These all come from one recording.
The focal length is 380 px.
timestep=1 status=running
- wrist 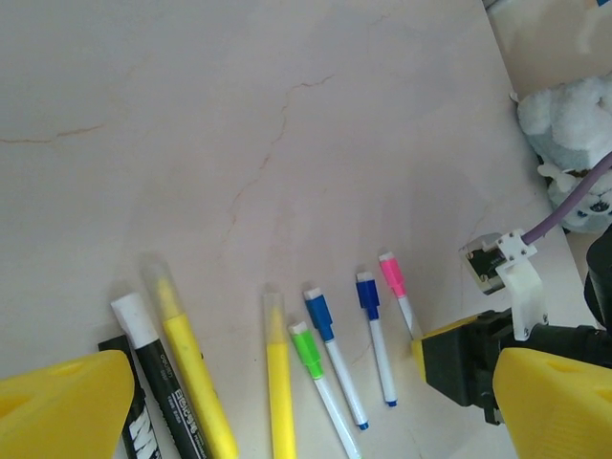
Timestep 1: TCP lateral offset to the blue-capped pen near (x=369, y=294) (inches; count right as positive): 2.0
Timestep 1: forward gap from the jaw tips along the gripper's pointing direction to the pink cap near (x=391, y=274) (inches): 8.9
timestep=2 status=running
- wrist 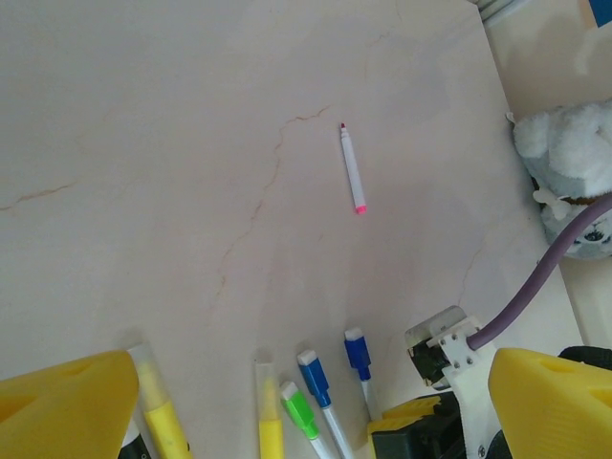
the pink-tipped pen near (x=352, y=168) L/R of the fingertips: right
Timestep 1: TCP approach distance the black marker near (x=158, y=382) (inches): 3.3
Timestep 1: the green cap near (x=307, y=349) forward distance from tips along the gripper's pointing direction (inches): 5.5
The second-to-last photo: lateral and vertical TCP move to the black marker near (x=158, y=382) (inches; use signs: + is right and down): -3.4, 3.9
